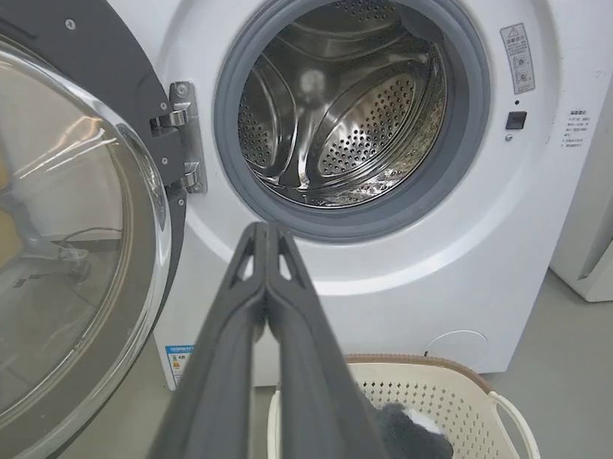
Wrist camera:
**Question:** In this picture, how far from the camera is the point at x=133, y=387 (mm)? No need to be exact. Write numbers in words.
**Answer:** six hundred seventy-three millimetres

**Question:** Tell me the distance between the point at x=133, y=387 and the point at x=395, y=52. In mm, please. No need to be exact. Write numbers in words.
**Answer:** eight hundred twenty-six millimetres

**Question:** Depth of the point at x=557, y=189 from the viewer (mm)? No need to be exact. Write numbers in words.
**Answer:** four hundred ninety-six millimetres

